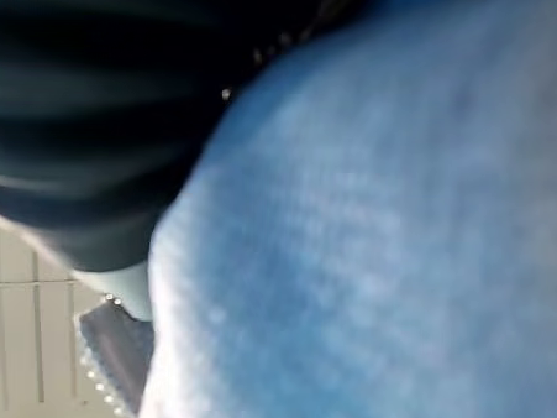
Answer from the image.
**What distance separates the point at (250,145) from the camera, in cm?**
about 7.5 cm

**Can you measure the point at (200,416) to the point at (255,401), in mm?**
about 11 mm

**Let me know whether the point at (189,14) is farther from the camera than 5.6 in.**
nope

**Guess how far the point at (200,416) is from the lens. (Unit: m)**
about 0.066 m

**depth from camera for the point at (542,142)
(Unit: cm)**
about 5.0 cm

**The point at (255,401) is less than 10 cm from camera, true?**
yep

